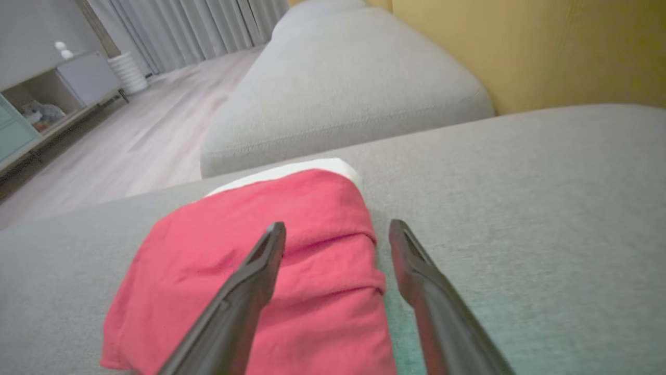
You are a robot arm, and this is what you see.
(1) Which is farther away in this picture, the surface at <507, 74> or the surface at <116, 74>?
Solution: The surface at <116, 74>
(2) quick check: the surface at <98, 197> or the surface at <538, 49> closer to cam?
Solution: The surface at <538, 49>
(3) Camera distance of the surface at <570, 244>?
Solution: About 154 mm
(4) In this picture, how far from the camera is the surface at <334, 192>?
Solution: About 163 mm
